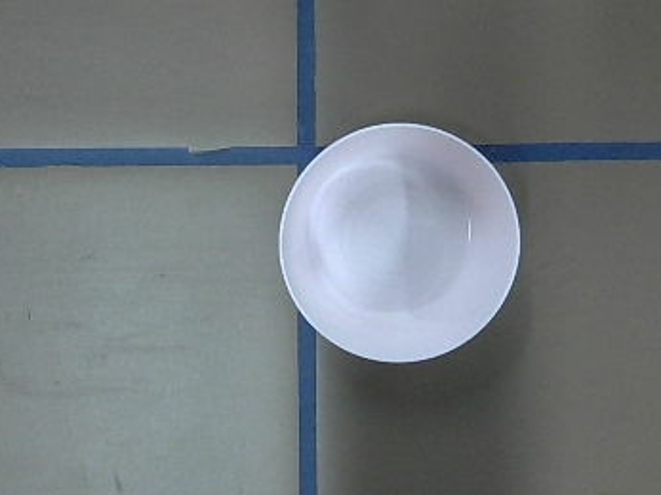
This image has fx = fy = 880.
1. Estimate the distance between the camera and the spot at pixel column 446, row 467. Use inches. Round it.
20 inches
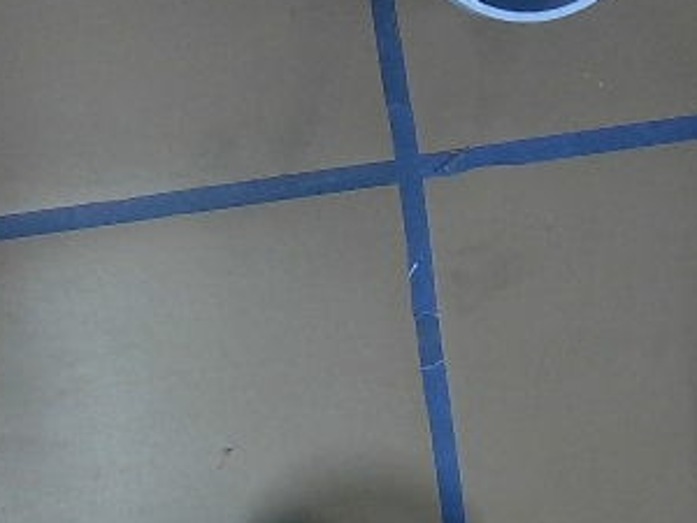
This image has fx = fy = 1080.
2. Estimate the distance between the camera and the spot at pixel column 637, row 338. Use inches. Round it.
18 inches
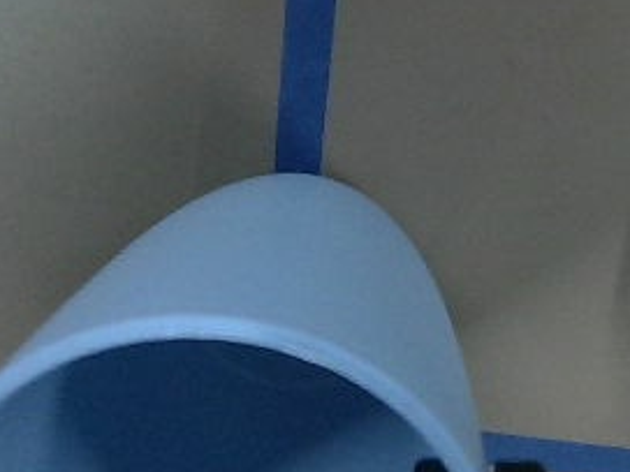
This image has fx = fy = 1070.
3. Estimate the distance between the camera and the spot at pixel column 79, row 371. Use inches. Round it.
8 inches
